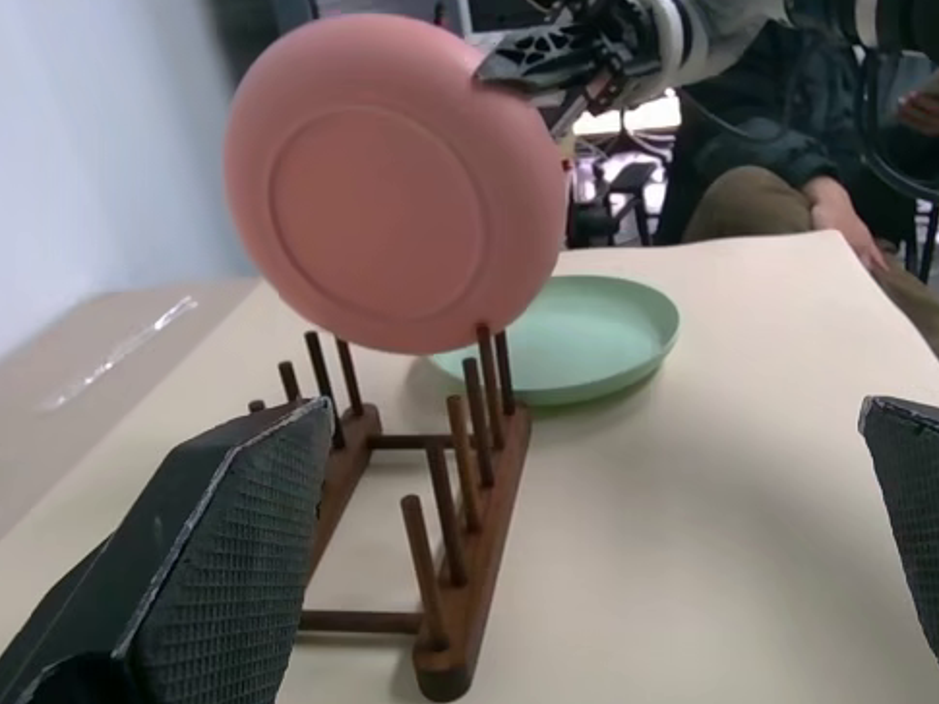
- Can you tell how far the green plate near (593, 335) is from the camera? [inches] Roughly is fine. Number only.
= 23
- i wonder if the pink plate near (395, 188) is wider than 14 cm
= Yes.
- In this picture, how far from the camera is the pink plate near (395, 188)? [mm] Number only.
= 372
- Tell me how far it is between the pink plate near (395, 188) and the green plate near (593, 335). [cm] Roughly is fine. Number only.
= 25
